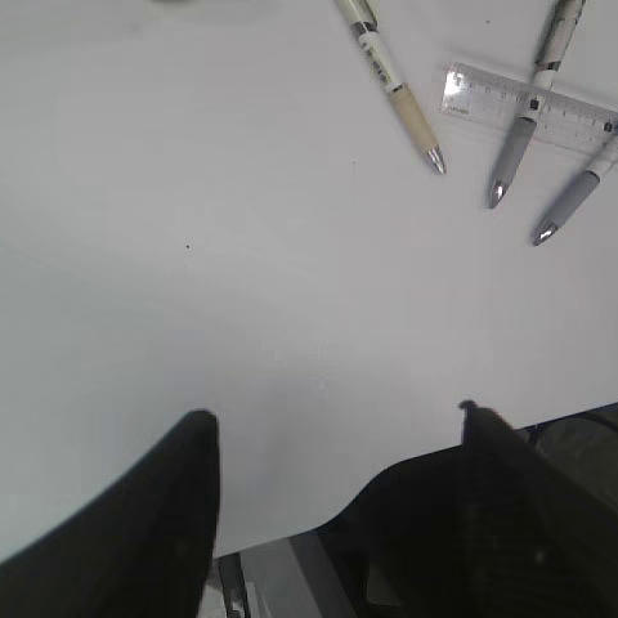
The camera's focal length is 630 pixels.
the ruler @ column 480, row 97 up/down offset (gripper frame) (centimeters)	up: 4
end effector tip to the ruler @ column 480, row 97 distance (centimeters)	30
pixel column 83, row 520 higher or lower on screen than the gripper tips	lower
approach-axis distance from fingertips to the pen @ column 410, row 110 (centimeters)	27
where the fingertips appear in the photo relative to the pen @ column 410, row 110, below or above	below
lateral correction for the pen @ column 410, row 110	right
